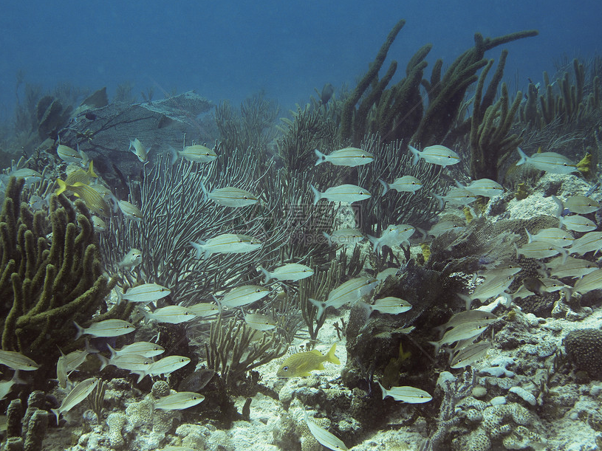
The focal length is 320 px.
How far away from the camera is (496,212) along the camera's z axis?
5935 millimetres

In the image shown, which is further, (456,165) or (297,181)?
(456,165)

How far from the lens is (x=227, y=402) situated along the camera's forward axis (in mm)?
2742

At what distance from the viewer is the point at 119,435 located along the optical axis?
7.42 ft

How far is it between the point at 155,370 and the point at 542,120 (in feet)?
38.0

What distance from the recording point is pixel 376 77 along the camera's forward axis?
334 inches

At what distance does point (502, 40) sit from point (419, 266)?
780 cm

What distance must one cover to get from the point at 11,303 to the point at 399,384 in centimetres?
308

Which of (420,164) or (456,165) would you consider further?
(456,165)

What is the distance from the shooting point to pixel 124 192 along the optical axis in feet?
22.8

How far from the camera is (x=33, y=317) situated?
7.41 feet

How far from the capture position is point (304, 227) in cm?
495

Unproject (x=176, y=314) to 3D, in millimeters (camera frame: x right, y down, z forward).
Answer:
(-977, 697, 2535)

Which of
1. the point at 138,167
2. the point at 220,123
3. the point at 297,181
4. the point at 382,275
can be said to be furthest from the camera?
the point at 220,123

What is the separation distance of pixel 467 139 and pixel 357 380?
8088mm

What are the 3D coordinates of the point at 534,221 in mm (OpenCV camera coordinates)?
(3113, -50, 4341)

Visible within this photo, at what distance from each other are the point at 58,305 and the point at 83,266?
32cm

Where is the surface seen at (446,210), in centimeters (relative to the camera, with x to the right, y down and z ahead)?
(313, -32, 697)

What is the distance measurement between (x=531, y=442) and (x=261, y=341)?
230 centimetres

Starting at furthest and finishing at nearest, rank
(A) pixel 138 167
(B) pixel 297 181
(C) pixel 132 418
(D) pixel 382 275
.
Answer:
(A) pixel 138 167 → (B) pixel 297 181 → (D) pixel 382 275 → (C) pixel 132 418

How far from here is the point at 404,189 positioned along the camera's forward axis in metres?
4.37

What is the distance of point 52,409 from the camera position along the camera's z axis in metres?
2.32

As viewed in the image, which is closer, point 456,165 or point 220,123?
point 456,165
